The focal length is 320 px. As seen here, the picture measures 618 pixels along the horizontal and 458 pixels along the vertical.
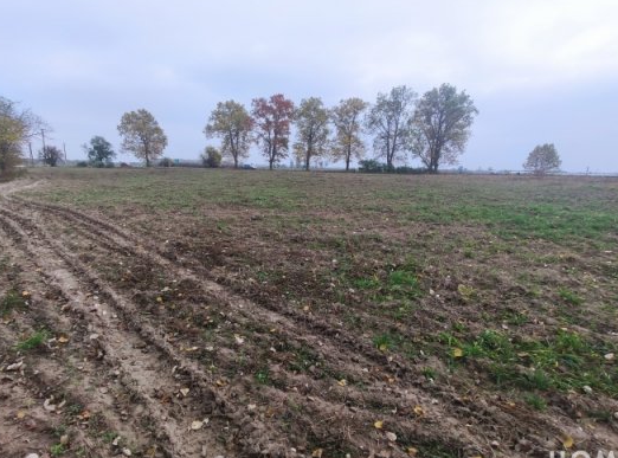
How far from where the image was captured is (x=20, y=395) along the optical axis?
9.19ft

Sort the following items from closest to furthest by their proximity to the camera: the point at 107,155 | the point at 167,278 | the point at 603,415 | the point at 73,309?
1. the point at 603,415
2. the point at 73,309
3. the point at 167,278
4. the point at 107,155

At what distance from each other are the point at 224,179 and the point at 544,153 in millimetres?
58895

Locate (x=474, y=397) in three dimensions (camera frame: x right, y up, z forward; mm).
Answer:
(1654, -1707, 3197)

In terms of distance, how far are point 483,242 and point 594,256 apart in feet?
7.08

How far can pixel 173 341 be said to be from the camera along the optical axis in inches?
153

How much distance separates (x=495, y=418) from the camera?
2.95 meters

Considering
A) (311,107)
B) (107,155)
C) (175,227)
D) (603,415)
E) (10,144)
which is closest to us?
(603,415)

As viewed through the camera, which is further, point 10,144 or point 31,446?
point 10,144

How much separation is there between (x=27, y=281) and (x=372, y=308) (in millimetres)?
6148

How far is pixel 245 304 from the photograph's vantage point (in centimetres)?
490

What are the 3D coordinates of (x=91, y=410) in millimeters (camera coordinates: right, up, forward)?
(-2047, -1705, 2715)

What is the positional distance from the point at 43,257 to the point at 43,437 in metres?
5.74

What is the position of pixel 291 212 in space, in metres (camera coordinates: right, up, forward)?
(-0.72, 0.61, 12.33)

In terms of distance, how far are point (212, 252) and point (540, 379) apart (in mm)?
6091

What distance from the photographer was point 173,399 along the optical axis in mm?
2942

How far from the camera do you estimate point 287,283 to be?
5.67m

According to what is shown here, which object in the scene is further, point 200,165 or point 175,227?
point 200,165

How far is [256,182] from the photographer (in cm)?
2498

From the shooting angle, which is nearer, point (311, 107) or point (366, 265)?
point (366, 265)

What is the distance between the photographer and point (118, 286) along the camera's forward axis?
5.30 m

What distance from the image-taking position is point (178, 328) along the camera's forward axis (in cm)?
415

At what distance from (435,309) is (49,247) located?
28.4 ft
